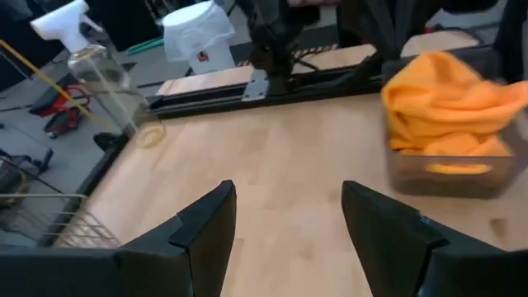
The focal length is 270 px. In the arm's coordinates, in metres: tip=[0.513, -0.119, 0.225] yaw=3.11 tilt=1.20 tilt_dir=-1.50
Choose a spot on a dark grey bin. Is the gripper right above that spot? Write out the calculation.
Dark grey bin: at (446, 172)
Going straight down, the gripper lands: below the image
Error right in the image ≈ 0.140 m
Error up in the image ≈ 0.119 m
Image right, in the arm's axes = (cos(yaw), sin(yaw)) = (cos(3.11), sin(3.11)) = (-1.000, 0.032)
Image up, in the arm's axes = (-sin(yaw), cos(yaw)) = (-0.032, -1.000)
Move = error right × image right + error up × image up = 0.140 × (-1.000, 0.032) + 0.119 × (-0.032, -1.000) = (-0.144, -0.115) m
New position = tip + move = (0.513, -0.119) + (-0.144, -0.115) = (0.369, -0.234) m
Length of the move = √((-0.144)² + (-0.115)²) = 0.184 m
Lined up (within 0.02 m)? 0.184 ≥ 0.02, so no
